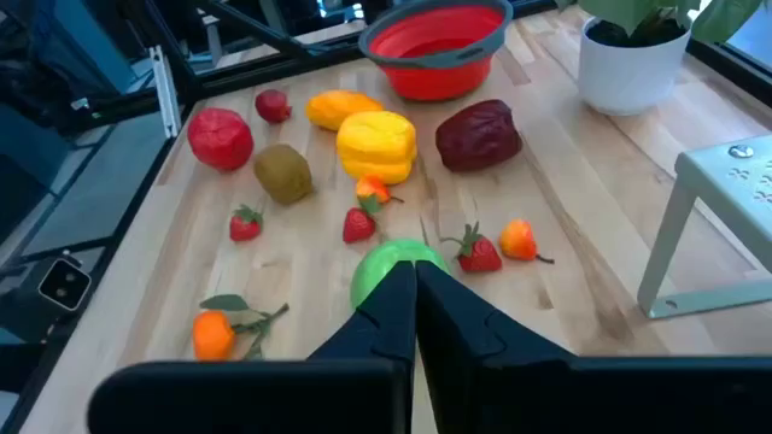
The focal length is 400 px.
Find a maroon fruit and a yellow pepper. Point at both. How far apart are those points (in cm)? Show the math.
Maroon fruit: pixel (478, 138), depth ≈ 37.8 cm
Yellow pepper: pixel (376, 134), depth ≈ 40.1 cm
Offset across the image ≈ 9.8 cm
Depth offset = 40.1 - 37.8 = 2.3 cm
Distance = √(offset across the image² + depth offset²) = √(9.8² + 2.3²) = 10.1 cm
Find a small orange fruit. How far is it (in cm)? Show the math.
Pixel: (212, 332)
Edges: (193, 335), (234, 335)
Apparent span = 234 - 193 = 41 px
Real span ≈ 3.1 cm
Distance = focal length × real span / apparent span = 400 × 3.1 / 41 = 30.2 cm
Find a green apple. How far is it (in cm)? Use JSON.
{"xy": [405, 248], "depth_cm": 28.5}
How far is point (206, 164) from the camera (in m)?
0.505
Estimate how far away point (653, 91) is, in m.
0.391
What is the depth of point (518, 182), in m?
0.394
